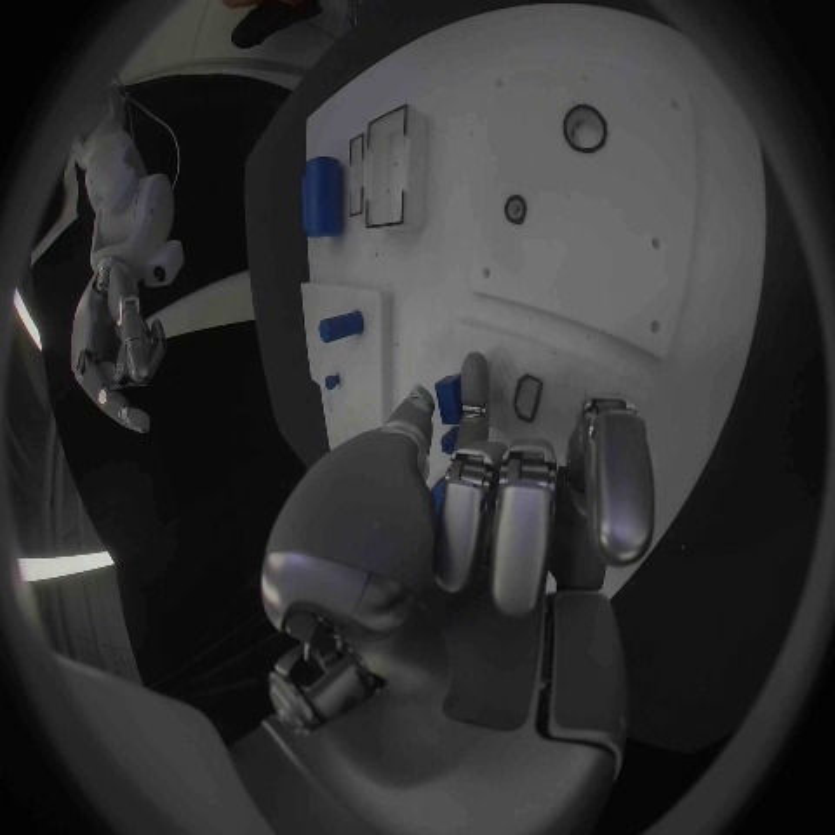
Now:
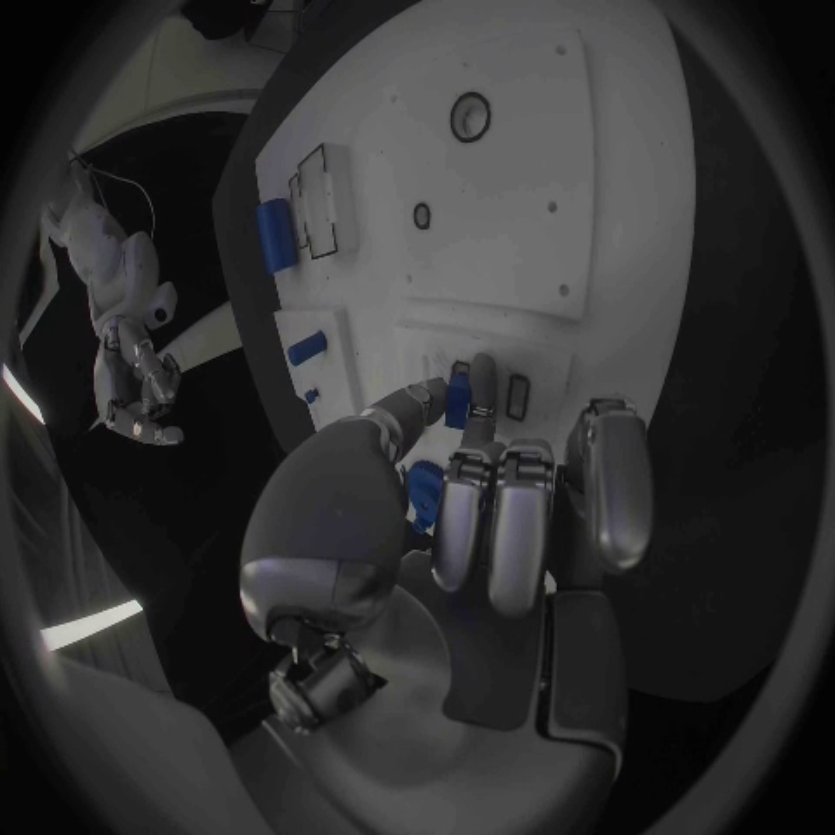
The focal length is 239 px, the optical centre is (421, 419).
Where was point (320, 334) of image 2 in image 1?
[357, 315]
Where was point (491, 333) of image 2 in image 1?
[568, 352]
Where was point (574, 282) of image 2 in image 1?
[665, 322]
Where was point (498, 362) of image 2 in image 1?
[573, 385]
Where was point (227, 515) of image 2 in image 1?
[212, 488]
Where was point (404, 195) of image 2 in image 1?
[497, 182]
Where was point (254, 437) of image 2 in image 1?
[251, 415]
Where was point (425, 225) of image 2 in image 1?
[517, 219]
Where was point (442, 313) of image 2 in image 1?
[515, 320]
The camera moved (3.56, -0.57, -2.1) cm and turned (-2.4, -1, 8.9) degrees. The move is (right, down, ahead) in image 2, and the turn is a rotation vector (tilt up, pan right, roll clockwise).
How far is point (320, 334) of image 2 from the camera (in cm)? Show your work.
Match in image 1: (357, 315)
Lens distortion: too large to triangulate
Estimated depth ≈ 21.5 cm
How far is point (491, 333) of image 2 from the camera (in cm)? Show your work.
Match in image 1: (568, 352)
Lens distortion: too large to triangulate
Estimated depth ≈ 13.1 cm
